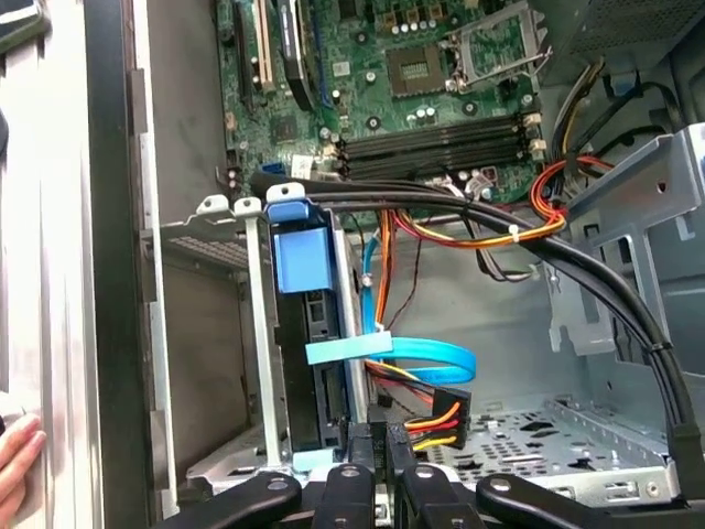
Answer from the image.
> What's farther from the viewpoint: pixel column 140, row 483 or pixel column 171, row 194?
pixel column 171, row 194
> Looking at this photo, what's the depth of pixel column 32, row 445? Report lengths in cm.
35.2
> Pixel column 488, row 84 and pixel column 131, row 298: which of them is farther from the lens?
pixel column 488, row 84
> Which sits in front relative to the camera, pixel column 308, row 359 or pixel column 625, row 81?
pixel column 308, row 359
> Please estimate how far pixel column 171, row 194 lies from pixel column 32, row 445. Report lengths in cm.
26.1
